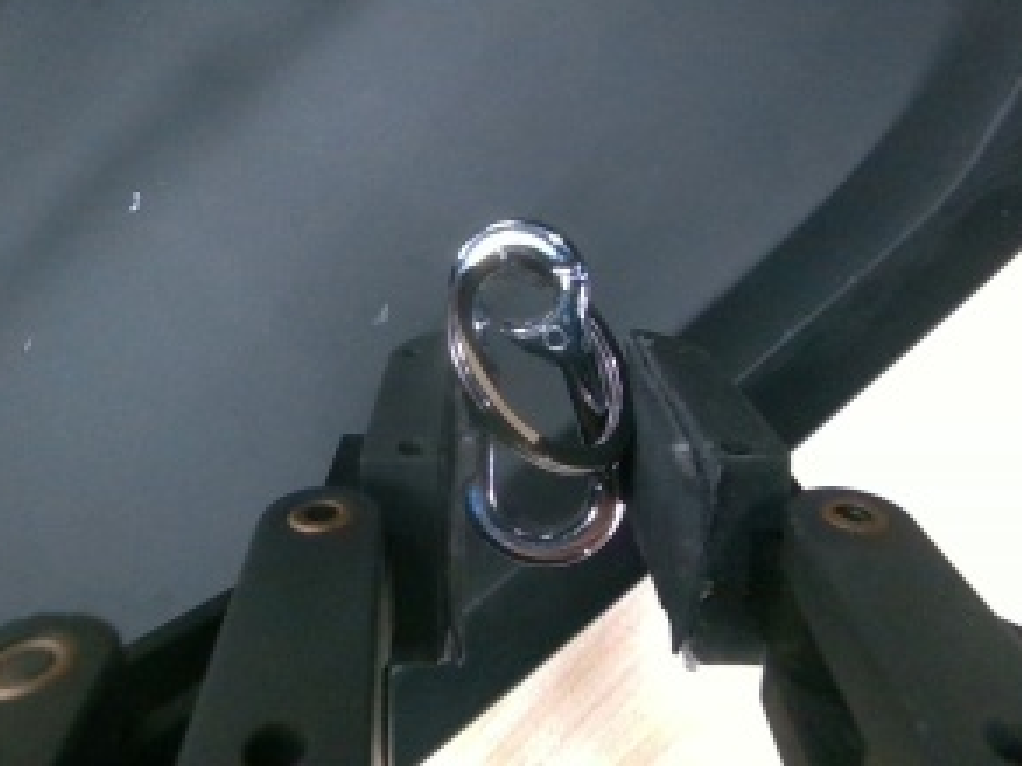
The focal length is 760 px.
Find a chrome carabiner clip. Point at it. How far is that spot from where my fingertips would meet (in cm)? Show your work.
Where the fingertips would meet: at (541, 390), depth: about 11.2 cm
Chrome carabiner clip: at (568, 337), depth: about 9.5 cm
Forward = object depth - fingertip depth = 9.5 - 11.2 = -1.7 cm
Right of the fingertips: about 0.2 cm
Down from the fingertips: about -0.8 cm
Total distance = sqrt(forward^2 + right^2 + down^2) = sqrt((-1.7)^2 + 0.2^2 + (-0.8)^2) = 1.9 cm
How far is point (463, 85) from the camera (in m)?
0.14
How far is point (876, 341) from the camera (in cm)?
13.4
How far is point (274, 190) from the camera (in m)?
0.14
